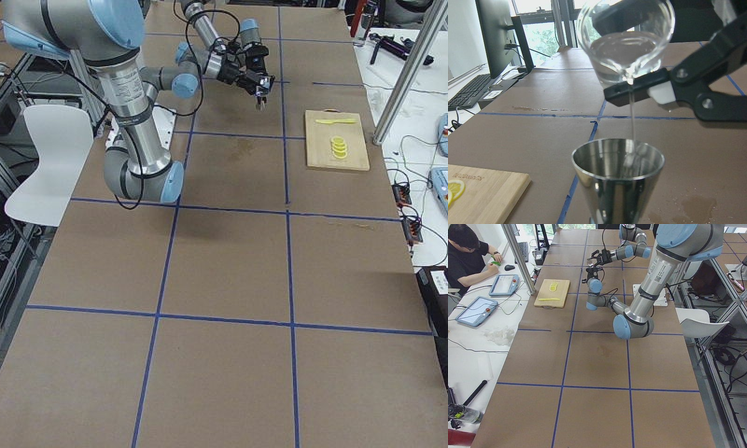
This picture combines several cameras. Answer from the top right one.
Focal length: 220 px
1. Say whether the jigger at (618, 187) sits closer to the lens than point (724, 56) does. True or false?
False
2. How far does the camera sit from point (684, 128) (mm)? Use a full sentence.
Relative to the camera, point (684, 128) sits at a depth of 515 millimetres.
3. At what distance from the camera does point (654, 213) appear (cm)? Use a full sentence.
From the lens, point (654, 213) is about 33.5 centimetres away.
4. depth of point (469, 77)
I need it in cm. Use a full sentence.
Point (469, 77) has a depth from the camera of 135.2 centimetres.
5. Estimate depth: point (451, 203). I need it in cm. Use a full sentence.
Point (451, 203) appears at a camera distance of 36.4 centimetres.
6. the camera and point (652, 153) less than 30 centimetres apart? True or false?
True
